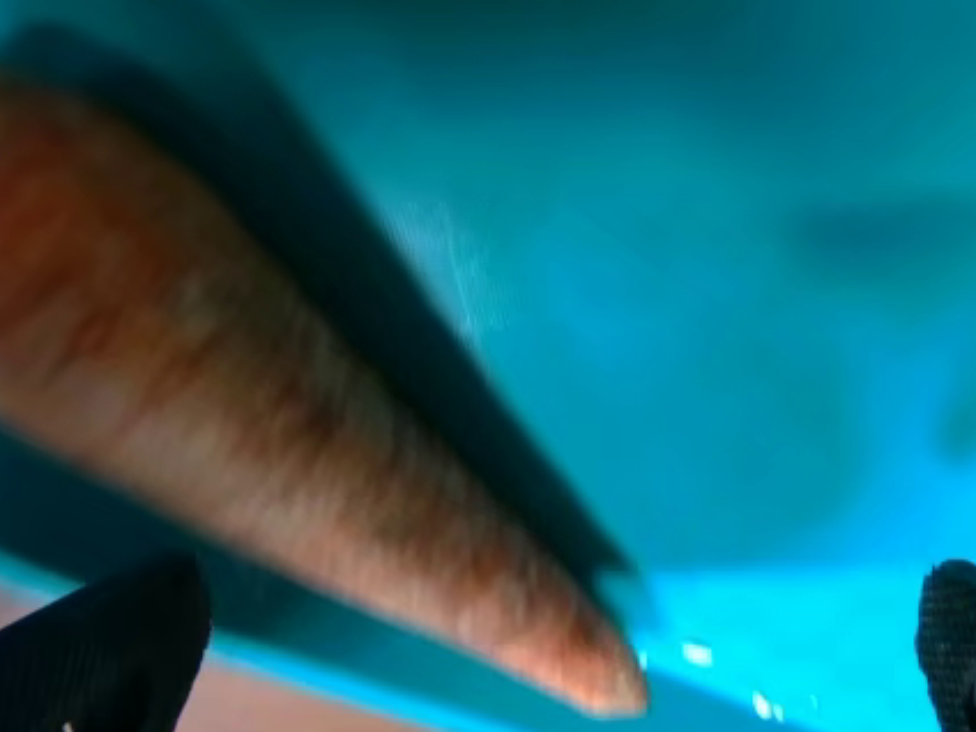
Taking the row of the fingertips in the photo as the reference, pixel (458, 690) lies below it.
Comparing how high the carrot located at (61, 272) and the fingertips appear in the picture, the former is higher.
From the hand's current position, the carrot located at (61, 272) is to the left.
